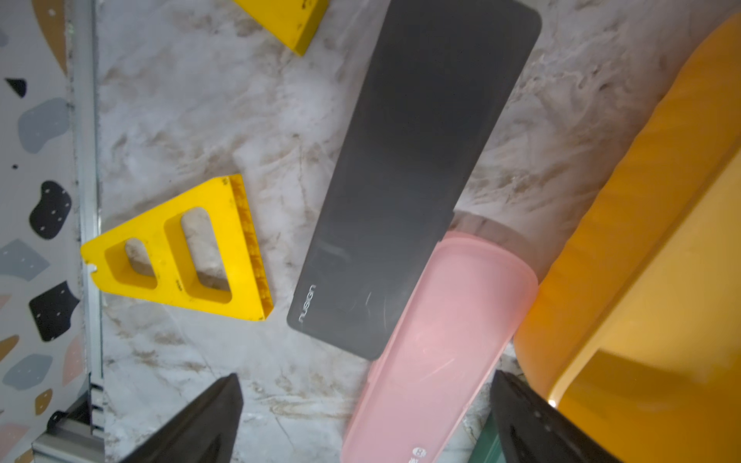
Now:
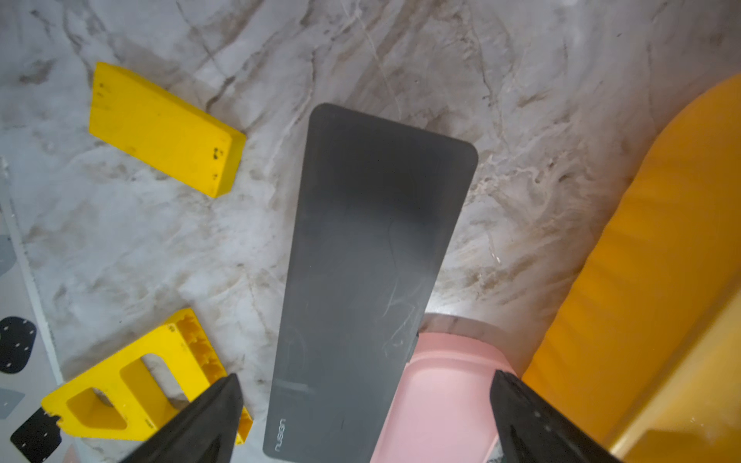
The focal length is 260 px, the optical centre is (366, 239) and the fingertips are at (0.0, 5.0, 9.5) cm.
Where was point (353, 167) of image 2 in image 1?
[429, 24]
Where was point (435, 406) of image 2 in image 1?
[455, 300]
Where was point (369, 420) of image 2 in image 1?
[394, 293]
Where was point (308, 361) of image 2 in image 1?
[349, 224]
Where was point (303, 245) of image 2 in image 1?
[369, 99]
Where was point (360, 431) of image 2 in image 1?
[383, 308]
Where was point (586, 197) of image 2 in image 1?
[621, 109]
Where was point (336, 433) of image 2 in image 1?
[360, 308]
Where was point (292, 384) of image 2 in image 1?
[329, 247]
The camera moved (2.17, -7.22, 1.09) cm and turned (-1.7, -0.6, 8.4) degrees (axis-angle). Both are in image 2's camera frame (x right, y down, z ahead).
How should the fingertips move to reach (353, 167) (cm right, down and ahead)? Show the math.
Same point in image 1: (429, 24)
Lens distortion: small
Corrected for the turn = (429, 24) rotated by (1.7, 0.6, -8.4) degrees = (400, 3)
Parallax in y = 3 − 167 = -164 px
Pixels from centre = 3 − 239 = -236 px
Depth = (focal length × move down − pixels from centre × move ahead) ÷ parallax = (260 × (-7.22) − (-236) × 1.09) ÷ (-164) = (-1877.2 − (-257.24)) ÷ (-164) = -1619.96 ÷ (-164) = 9.9 cm
Right of the camera = (x − centre x) × depth ÷ focal length = (353 − 366) × 9.9 ÷ 260 = -0.5 cm
Down from the camera = (y − centre y) × depth ÷ focal length = (167 − 239) × 9.9 ÷ 260 = -2.7 cm
Offset = (right, down, depth) − fingertips = (-0.5, -2.7, 9.9) − (0.0, 5.0, 9.5) = (-0.5, -7.7, 0.4) cm
If I closed now, would that point be between the fingertips? no
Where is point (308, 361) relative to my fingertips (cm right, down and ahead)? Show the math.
Same point in image 1: (349, 224)
Lens distortion: small
Corrected for the turn = (349, 224) rotated by (1.7, 0.6, -8.4) degrees = (349, 219)
Parallax in y = 219 − 361 = -142 px
Pixels from centre = 219 − 239 = -20 px
Depth = (focal length × move down − pixels from centre × move ahead) ÷ parallax = (260 × (-7.22) − (-20) × 1.09) ÷ (-142) = (-1877.2 − (-21.8)) ÷ (-142) = -1855.4 ÷ (-142) = 13.1 cm
Right of the camera ≈ -2.9 cm
Down from the camera ≈ 5.7 cm
Offset = (right, down, depth) − fingertips = (-2.9, 5.7, 13.1) − (0.0, 5.0, 9.5) = (-2.9, 0.7, 3.6) cm
If I closed now, would that point be between the fingertips? no
